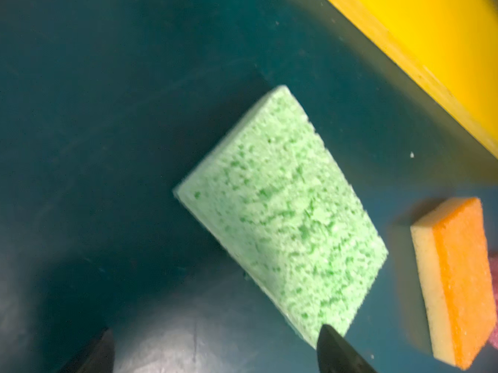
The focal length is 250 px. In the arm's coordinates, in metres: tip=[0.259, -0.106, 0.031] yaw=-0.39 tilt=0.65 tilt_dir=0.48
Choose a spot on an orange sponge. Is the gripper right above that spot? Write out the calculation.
Orange sponge: at (448, 233)
Where the gripper would land: (186, 312)
Gap right in the picture ≈ 0.204 m
Gap up in the picture ≈ 0.027 m
Picture right, in the arm's axes = (cos(yaw), sin(yaw)) = (cos(-0.39), sin(-0.39)) = (0.925, -0.380)
Picture up, in the arm's axes = (-sin(yaw), cos(yaw)) = (0.380, 0.925)
Move = gap right × picture right + gap up × picture up = 0.204 × (0.925, -0.380) + 0.027 × (0.380, 0.925) = (0.199, -0.053) m
Target = tip + move = (0.259, -0.106) + (0.199, -0.053) = (0.458, -0.159) m
Distance to move = √(0.199² + (-0.053)²) = 0.206 m
Lined up (within 0.02 m)? 0.206 ≥ 0.02, so no
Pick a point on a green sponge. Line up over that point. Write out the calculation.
Green sponge: at (268, 192)
Where the gripper would land: (186, 312)
Gap right in the picture ≈ 0.028 m
Gap up in the picture ≈ 0.053 m
Picture right, in the arm's axes = (cos(yaw), sin(yaw)) = (cos(-0.39), sin(-0.39)) = (0.925, -0.380)
Picture up, in the arm's axes = (-sin(yaw), cos(yaw)) = (0.380, 0.925)
Move = gap right × picture right + gap up × picture up = 0.028 × (0.925, -0.380) + 0.053 × (0.380, 0.925) = (0.046, 0.038) m
Target = tip + move = (0.259, -0.106) + (0.046, 0.038) = (0.305, -0.068) m
Distance to move = √(0.046² + 0.038²) = 0.060 m
Lined up to begin with (within 0.02 m)? 0.060 ≥ 0.02, so no
